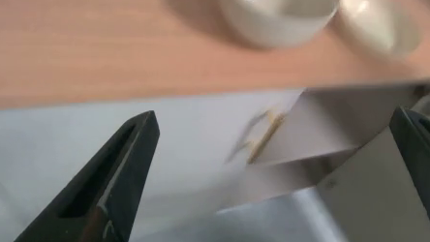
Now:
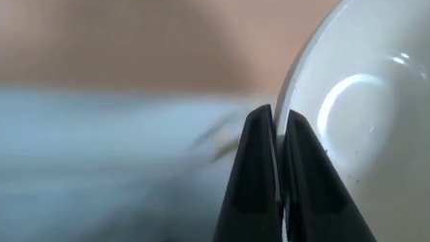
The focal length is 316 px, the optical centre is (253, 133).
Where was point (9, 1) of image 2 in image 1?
[115, 46]
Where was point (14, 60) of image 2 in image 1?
[126, 76]
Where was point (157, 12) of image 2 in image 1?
[199, 39]
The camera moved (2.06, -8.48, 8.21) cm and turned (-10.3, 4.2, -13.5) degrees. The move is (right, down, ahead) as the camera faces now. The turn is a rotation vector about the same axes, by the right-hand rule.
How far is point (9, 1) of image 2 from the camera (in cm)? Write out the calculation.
Same point in image 1: (115, 46)
Lens distortion: too large to triangulate
Depth by eye ≈ 17.9 cm
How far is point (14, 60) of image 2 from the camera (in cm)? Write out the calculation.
Same point in image 1: (126, 76)
Lens distortion: too large to triangulate
Depth by eye ≈ 17.1 cm
